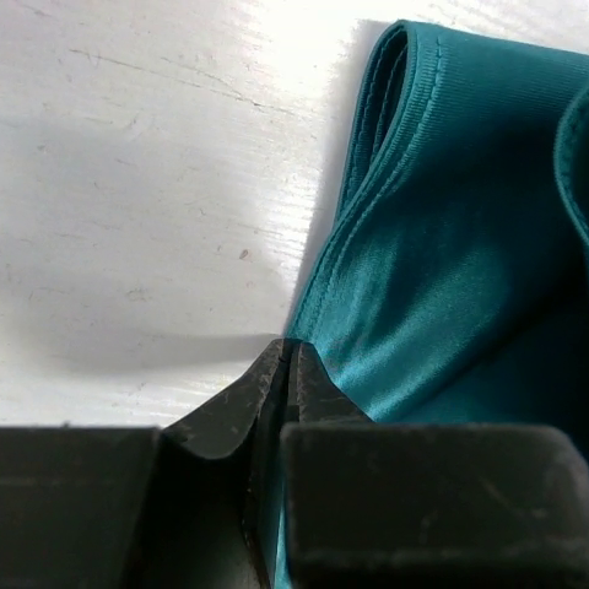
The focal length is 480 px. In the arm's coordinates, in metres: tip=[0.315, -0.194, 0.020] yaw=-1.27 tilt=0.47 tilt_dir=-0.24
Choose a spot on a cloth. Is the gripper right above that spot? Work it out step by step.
Cloth: at (479, 270)
Going straight down, the gripper lands at: (287, 344)
Gap right in the picture ≈ 0.054 m
Gap up in the picture ≈ 0.026 m
Picture right, in the arm's axes = (cos(yaw), sin(yaw)) = (cos(-1.27), sin(-1.27)) = (0.296, -0.955)
Picture up, in the arm's axes = (-sin(yaw), cos(yaw)) = (0.955, 0.296)
Move = gap right · picture right + gap up · picture up = 0.054 · (0.296, -0.955) + 0.026 · (0.955, 0.296) = (0.041, -0.044) m
Target = tip + move = (0.315, -0.194) + (0.041, -0.044) = (0.356, -0.238) m
Length of the move = √(0.041² + (-0.044)²) = 0.060 m
Lined up (within 0.02 m)? 0.060 ≥ 0.02, so no
